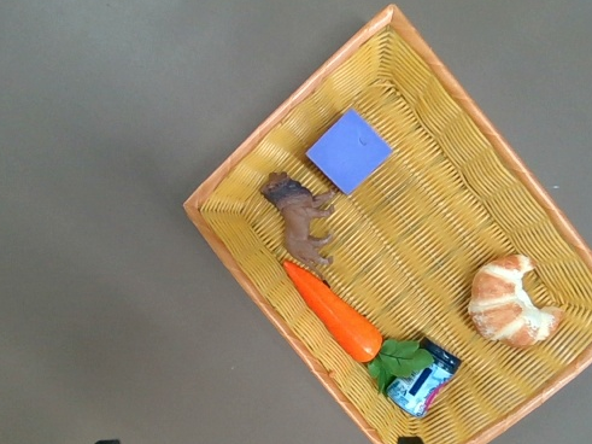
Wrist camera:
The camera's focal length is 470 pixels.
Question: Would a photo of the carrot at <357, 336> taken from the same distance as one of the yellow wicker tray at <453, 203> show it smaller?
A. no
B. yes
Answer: B

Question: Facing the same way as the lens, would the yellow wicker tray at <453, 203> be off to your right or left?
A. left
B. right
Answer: B

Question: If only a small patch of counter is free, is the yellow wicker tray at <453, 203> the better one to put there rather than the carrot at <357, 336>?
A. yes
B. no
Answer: B

